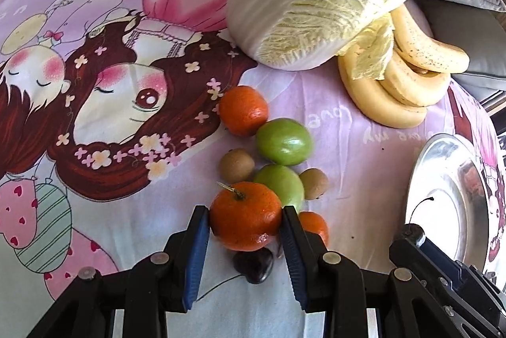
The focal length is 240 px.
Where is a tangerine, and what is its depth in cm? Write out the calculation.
Pixel: (246, 214)
Edge pixels: (245, 181), (245, 251)
Span in pixels = 251 - 181 = 70 px
Actual span ≈ 3.5 cm
Distance from the camera = focal length × actual span / span in pixels = 240 × 3.5 / 70 = 12.0 cm
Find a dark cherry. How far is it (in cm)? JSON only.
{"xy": [255, 265], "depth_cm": 15.1}
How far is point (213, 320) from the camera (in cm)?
14.4
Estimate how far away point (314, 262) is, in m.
0.08
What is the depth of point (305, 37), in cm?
16.5
